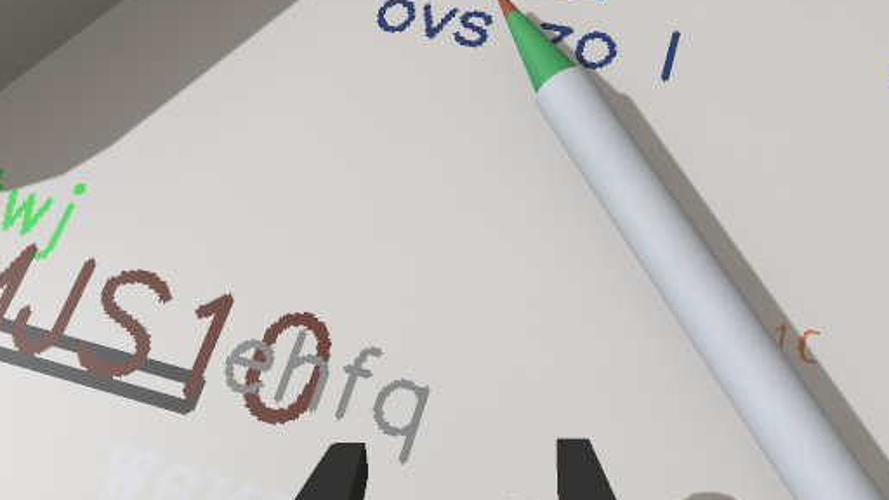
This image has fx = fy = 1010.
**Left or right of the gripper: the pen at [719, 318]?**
Right.

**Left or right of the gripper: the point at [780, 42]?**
Right.

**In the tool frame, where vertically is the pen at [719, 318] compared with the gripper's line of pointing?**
Up by 0.008 metres.

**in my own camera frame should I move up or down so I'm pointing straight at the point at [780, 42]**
Up.

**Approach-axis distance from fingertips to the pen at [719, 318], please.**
0.016 metres.

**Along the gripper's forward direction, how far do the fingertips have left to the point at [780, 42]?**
0.056 metres.

